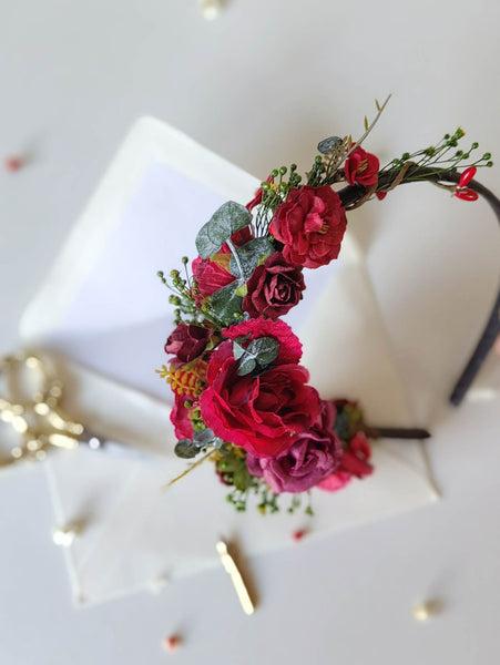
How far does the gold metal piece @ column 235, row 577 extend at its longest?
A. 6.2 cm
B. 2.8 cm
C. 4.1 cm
C
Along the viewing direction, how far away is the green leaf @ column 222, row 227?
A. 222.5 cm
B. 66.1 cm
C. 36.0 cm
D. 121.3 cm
C
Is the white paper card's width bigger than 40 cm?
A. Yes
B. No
B
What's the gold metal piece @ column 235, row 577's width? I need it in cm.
0.6 cm
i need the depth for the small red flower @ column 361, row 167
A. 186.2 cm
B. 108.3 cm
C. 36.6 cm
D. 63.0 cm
C
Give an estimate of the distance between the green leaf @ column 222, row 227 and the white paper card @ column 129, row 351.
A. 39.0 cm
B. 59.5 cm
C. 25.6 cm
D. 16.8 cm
D
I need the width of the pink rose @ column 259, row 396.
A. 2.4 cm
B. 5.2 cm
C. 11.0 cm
B
